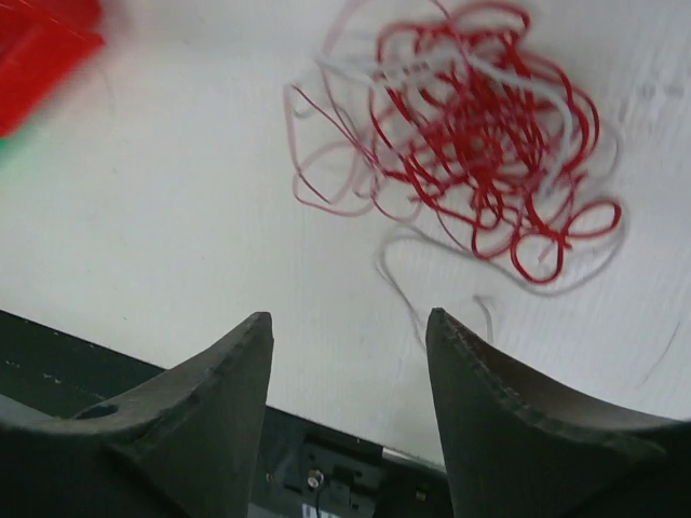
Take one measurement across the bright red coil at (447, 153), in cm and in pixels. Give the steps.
Physical size ≈ 14.5 cm
Edges: (377, 40), (524, 277)
Size in pixels = √((524 - 377)² + (277 - 40)²) = 279 px
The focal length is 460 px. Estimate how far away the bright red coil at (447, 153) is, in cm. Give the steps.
Distance from the camera = focal length · physical size / size in pixels = 460 · 14.5 / 279 = 23.9 cm
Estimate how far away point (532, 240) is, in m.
0.241
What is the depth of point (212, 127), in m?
0.284
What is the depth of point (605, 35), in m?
0.194
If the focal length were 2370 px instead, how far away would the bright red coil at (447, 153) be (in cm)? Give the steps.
Distance from the camera = focal length · physical size / size in pixels = 2370 · 14.5 / 279 = 123.2 cm
